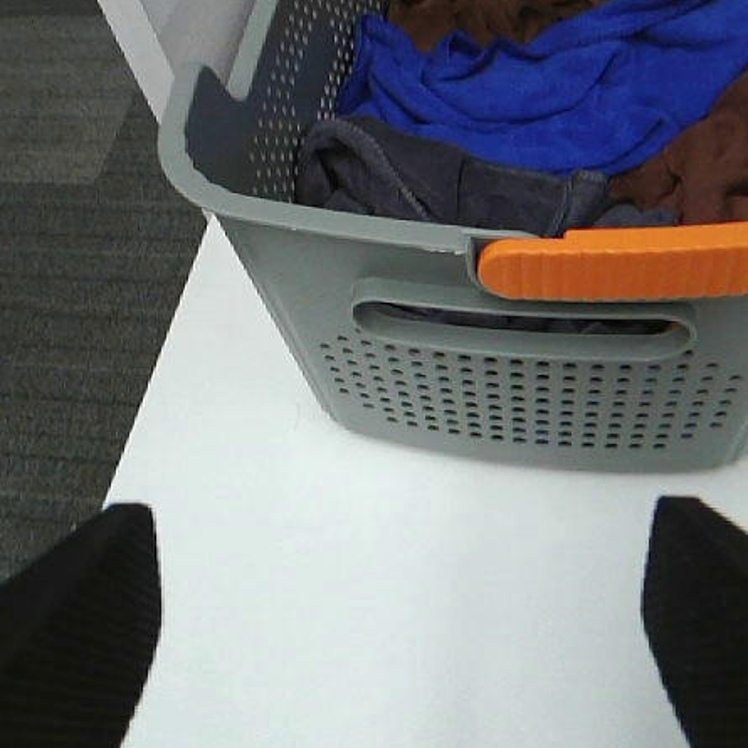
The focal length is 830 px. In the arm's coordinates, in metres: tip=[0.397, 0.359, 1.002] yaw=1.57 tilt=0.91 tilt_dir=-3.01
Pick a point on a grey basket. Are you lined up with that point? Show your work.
Grey basket: pixel (572, 380)
Going straight down, the gripper lands at: (493, 739)
Error right in the image ~ 0.042 m
Error up in the image ~ 0.119 m
Image right, in the arm's axes = (cos(yaw), sin(yaw)) = (cos(1.57), sin(1.57)) = (0.001, 1.000)
Image up, in the arm's axes = (-sin(yaw), cos(yaw)) = (-1.000, 0.001)
Move = error right * image right + error up * image up = 0.042 * (0.001, 1.000) + 0.119 * (-1.000, 0.001) = (-0.119, 0.042) m
Goal = tip + move = (0.397, 0.359) + (-0.119, 0.042) = (0.278, 0.401) m
Length of the move = sqrt((-0.119)**2 + 0.042**2) = 0.126 m
Lined up (within 0.02 m)? 0.126 >= 0.02, so no
